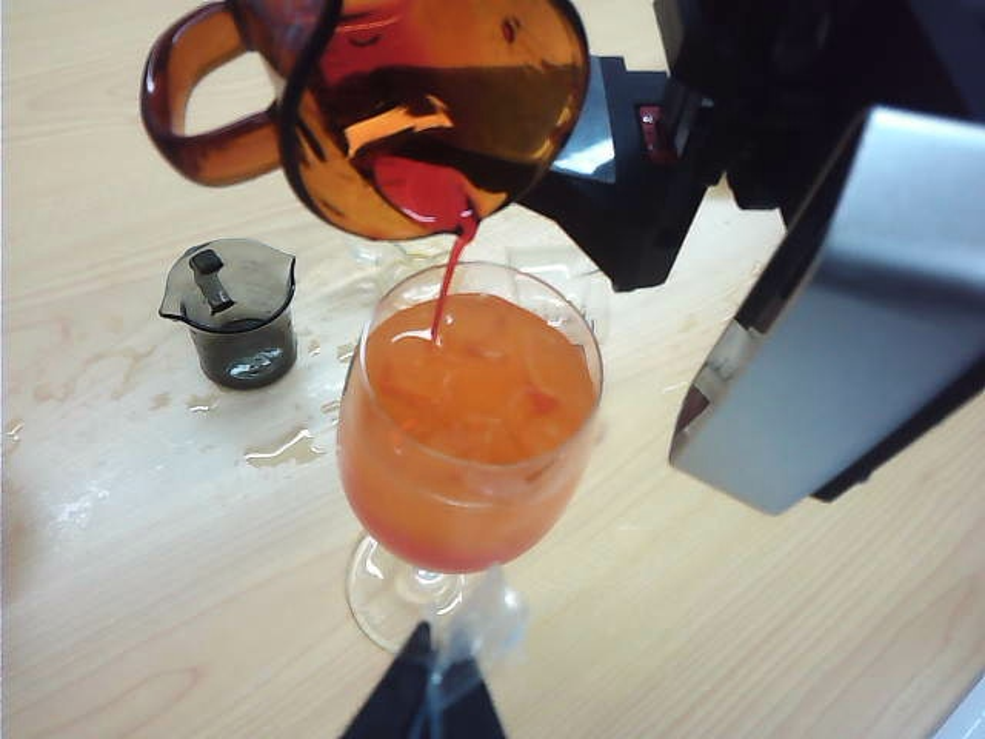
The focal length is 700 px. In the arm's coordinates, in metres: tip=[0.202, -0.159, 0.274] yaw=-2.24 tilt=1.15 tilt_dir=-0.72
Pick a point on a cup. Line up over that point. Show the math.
Cup: at (433, 108)
Spot straight below the gripper: below the image
Gap right in the image ≈ -0.008 m
Gap up in the image ≈ 0.102 m
Image right, in the arm's axes = (cos(yaw), sin(yaw)) = (cos(-2.24), sin(-2.24)) = (-0.620, -0.784)
Image up, in the arm's axes = (-sin(yaw), cos(yaw)) = (0.784, -0.620)
Move = gap right × image right + gap up × image up = -0.008 × (-0.620, -0.784) + 0.102 × (0.784, -0.620) = (0.085, -0.057) m
Goal = tip + move = (0.202, -0.159) + (0.085, -0.057) = (0.287, -0.216) m
Length of the move = √(0.085² + (-0.057)²) = 0.102 m
Already lined up (within 0.02 m)? 0.102 ≥ 0.02, so no
